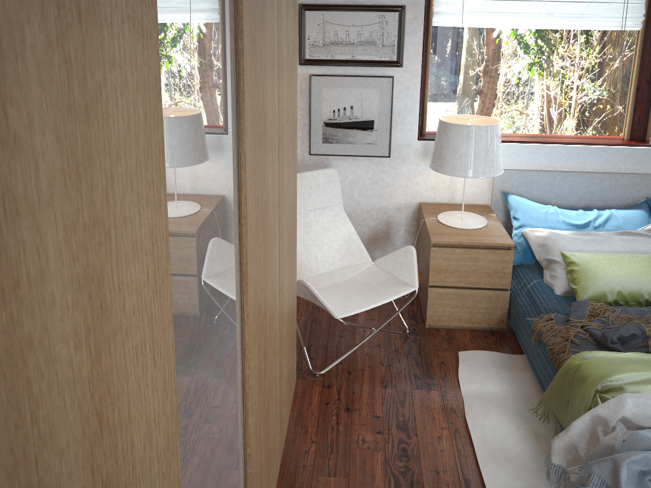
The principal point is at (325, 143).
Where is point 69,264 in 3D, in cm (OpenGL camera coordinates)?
(-20, -10, -44)

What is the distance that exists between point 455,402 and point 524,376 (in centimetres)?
39

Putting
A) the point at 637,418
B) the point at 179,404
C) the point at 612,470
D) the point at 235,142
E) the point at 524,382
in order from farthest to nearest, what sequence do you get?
the point at 524,382, the point at 637,418, the point at 612,470, the point at 235,142, the point at 179,404

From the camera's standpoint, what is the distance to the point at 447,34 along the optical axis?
3.40 metres

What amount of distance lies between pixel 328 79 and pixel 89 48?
2.89 meters

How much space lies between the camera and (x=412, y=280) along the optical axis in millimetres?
2798

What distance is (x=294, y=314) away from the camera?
2061 millimetres

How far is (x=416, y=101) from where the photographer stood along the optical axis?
132 inches

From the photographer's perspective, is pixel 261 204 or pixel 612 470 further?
pixel 612 470

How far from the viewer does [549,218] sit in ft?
10.3

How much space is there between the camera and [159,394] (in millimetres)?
657

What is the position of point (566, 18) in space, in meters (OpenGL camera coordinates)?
(1.42, 0.74, -3.27)

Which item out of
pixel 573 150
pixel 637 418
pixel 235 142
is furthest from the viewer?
pixel 573 150

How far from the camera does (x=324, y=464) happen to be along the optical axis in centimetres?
209

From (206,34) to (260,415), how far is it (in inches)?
39.0

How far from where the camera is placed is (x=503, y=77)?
3432 mm

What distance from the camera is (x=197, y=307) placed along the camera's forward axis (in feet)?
2.79

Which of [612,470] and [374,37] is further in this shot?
[374,37]

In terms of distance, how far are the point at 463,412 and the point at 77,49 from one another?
2.42m

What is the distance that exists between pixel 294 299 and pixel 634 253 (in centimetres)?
185

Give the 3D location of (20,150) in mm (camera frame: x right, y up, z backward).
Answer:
(-206, -5, -374)

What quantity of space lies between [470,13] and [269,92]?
2275mm

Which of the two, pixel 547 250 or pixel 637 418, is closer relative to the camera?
pixel 637 418
